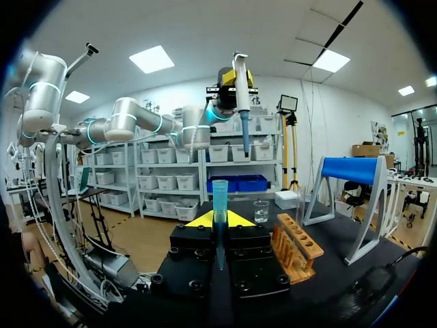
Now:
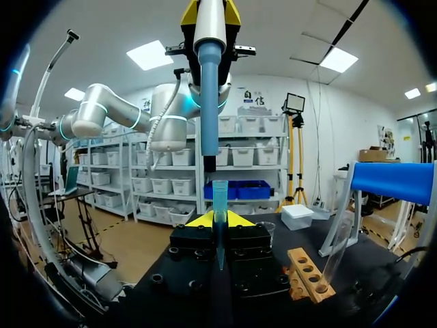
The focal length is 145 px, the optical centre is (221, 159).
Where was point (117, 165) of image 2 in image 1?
[122, 165]
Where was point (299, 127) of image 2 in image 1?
[293, 125]
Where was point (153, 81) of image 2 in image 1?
[154, 84]
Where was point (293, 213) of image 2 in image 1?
[284, 196]
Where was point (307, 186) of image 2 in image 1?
[301, 179]
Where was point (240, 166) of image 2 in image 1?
[239, 162]
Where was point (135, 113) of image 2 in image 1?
[158, 120]
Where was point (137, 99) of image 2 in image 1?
[139, 100]
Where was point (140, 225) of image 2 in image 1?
[146, 221]
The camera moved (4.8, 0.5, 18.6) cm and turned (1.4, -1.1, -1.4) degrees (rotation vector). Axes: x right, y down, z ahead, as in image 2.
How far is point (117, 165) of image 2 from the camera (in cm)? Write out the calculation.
Match in image 1: (122, 165)
Lens distortion: too large to triangulate
Depth by eye ≈ 198.9 cm
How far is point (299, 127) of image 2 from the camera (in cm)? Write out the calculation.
Match in image 1: (293, 125)
Lens distortion: too large to triangulate
Depth by eye ≈ 182.4 cm
